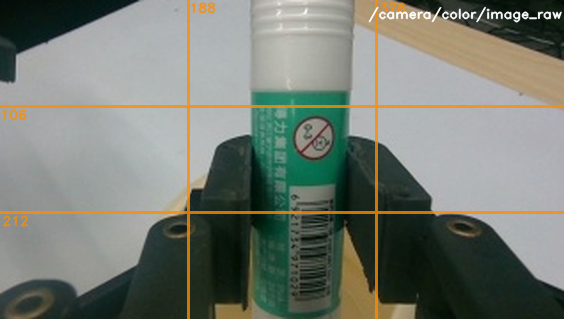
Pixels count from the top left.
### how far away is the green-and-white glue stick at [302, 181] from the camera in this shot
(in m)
0.088 meters

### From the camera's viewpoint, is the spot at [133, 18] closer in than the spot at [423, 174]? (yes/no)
No

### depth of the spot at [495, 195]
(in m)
0.250 meters

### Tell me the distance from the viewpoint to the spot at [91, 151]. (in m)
0.296 meters

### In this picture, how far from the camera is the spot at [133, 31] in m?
0.410 meters

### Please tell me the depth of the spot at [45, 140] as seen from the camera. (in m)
0.307 meters

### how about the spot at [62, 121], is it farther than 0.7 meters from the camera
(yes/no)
No

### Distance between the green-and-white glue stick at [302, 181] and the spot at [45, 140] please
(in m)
0.298 meters

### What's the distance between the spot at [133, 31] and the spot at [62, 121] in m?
0.143 meters

